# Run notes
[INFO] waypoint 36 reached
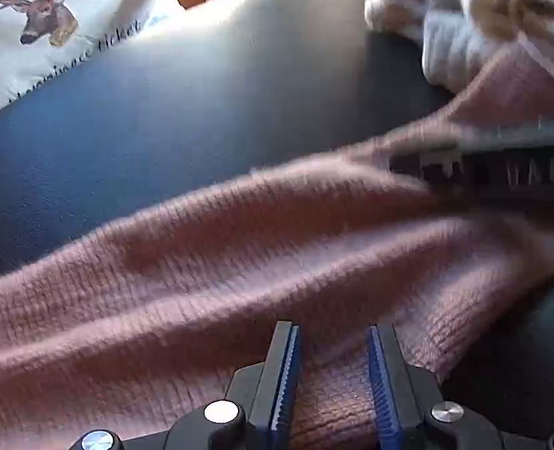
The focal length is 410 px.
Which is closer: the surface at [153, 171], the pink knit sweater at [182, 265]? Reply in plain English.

It looks like the pink knit sweater at [182, 265] is nearer.

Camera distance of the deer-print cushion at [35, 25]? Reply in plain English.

About 19.7 inches.

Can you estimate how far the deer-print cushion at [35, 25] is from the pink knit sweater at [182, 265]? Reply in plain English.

Somewhere around 23.6 inches.

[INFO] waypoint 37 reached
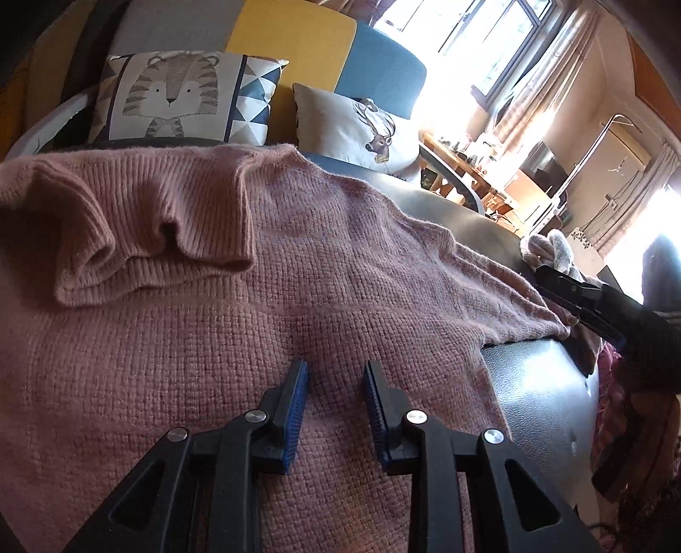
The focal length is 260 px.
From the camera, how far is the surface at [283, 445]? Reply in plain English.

Somewhere near 2.8 inches.

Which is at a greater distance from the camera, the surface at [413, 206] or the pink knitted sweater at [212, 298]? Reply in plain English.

The surface at [413, 206] is deeper.

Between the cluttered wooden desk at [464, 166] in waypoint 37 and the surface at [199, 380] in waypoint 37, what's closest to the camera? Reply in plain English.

The surface at [199, 380] in waypoint 37 is nearer.

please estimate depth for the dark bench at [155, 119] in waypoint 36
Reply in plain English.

About 9.0 inches.

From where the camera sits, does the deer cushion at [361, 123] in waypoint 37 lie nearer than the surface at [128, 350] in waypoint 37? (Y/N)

N

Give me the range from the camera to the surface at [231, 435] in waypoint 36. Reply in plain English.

Looks like 2.9 inches.

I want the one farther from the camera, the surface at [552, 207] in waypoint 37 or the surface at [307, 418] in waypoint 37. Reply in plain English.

The surface at [552, 207] in waypoint 37.

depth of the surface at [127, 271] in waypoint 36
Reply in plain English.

That's 5.0 inches.

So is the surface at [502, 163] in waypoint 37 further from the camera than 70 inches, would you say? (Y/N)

N

